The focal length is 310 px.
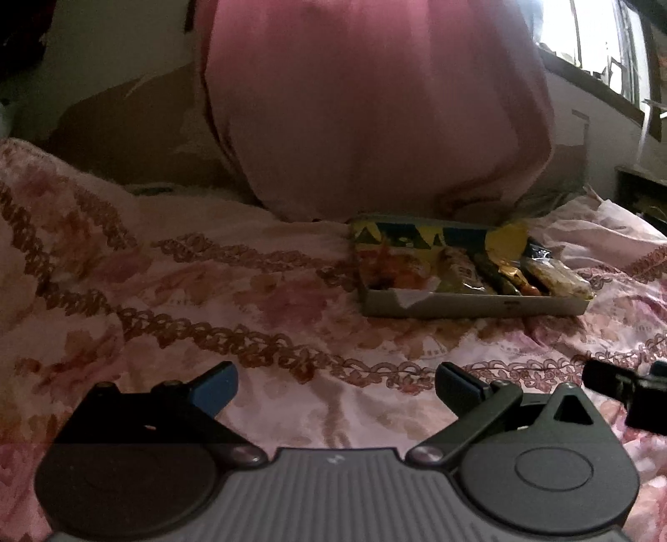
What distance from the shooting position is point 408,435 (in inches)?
8.00

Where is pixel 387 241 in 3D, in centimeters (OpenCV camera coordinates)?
(8.6, -8.3, 52.5)

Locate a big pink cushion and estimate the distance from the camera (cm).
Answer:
(375, 109), 59.2 cm

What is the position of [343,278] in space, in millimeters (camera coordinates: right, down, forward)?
(8, -14, 392)

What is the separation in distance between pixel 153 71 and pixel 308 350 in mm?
888

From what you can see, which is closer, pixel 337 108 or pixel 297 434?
pixel 297 434

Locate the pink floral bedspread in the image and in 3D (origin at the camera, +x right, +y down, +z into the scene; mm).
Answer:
[166, 300], at (-197, 13, 319)

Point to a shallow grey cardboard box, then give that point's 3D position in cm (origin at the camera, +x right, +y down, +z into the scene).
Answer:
[471, 306], at (15.5, 2.0, 33.6)

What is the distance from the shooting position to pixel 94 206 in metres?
0.389

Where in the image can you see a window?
(591, 37)

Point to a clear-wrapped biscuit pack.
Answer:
[554,277]

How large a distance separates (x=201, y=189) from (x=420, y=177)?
536 millimetres

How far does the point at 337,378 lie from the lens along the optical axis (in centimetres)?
24.8

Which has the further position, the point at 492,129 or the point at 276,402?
the point at 492,129

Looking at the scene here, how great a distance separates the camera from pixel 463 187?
2.182ft

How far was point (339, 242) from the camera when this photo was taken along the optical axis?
1.574ft

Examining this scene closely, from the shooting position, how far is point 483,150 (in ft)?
1.958

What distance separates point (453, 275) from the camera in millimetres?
382

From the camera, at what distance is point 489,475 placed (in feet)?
0.159

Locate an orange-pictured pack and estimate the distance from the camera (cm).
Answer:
(392,271), 35.8 cm

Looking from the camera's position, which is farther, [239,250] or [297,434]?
[239,250]

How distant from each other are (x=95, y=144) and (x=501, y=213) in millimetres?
1193

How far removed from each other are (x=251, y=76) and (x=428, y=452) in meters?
0.724
